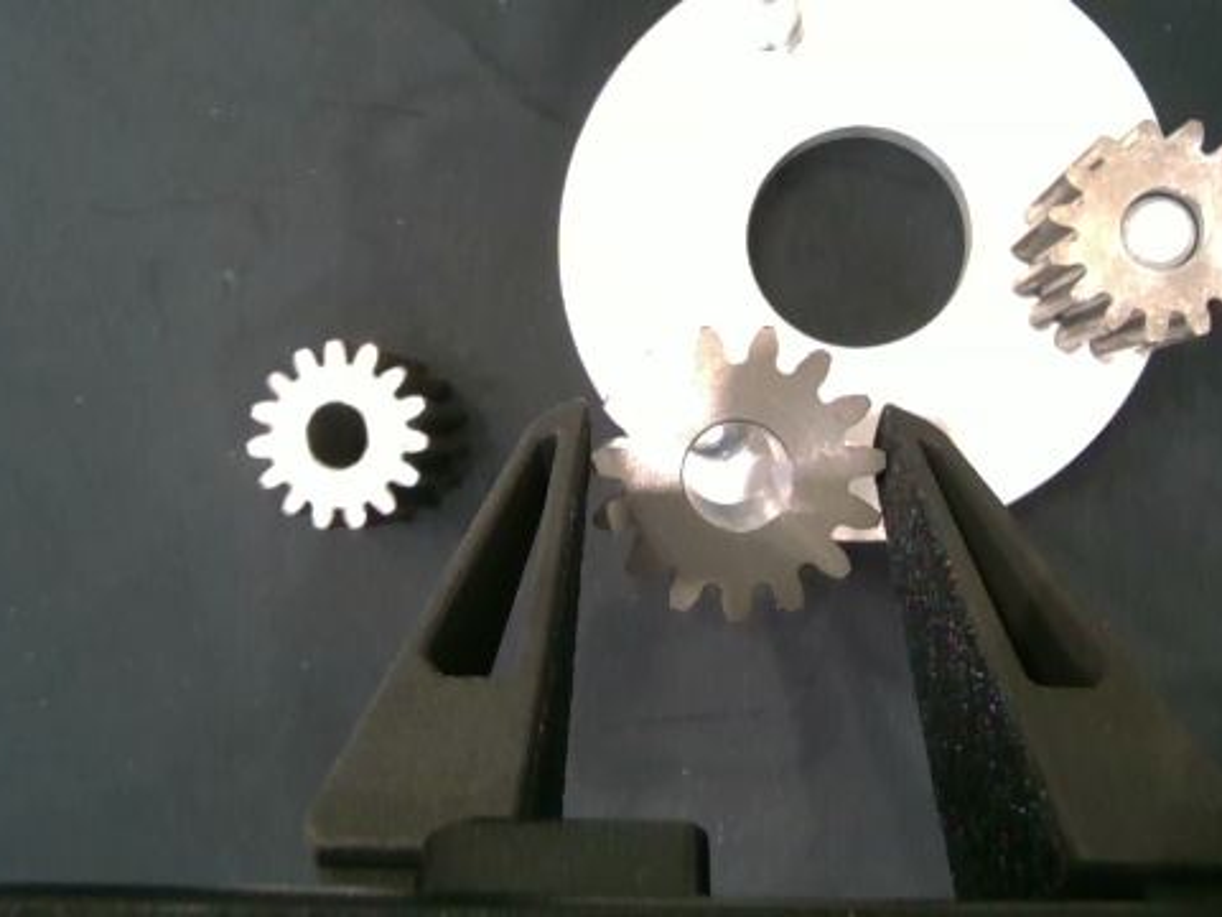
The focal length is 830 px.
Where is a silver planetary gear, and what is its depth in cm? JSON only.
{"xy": [1134, 250], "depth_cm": 15.9}
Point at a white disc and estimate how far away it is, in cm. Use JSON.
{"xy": [994, 80], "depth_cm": 18.4}
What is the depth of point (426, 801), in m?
0.066
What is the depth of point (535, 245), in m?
0.203
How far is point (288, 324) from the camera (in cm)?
20.9
